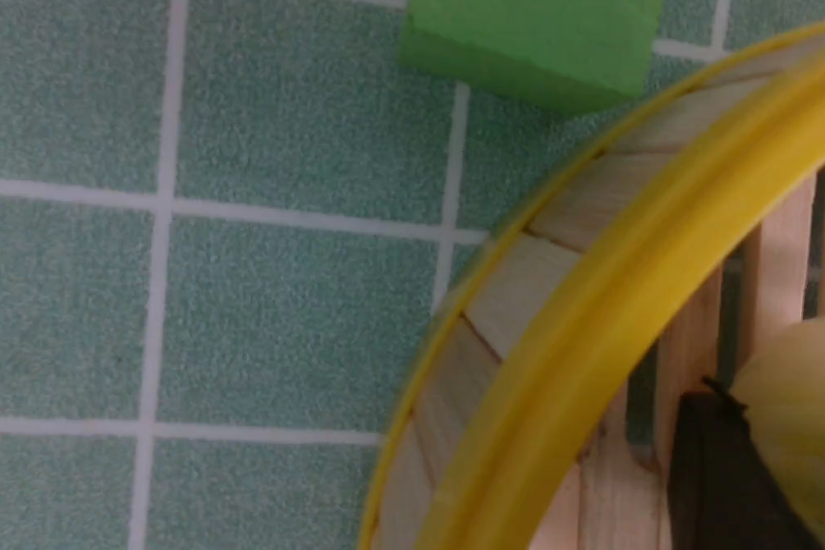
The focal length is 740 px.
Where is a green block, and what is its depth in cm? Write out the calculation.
Location: (534, 27)
Endpoints: (401, 36), (654, 36)
Size in pixels = 654 - 401 = 253 px
Physical size ≈ 3.5 cm
Depth = focal length · physical size / size in pixels = 740 · 3.5 / 253 = 10.2 cm
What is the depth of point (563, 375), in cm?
7.3
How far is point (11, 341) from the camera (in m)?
0.120
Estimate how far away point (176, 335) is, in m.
0.126
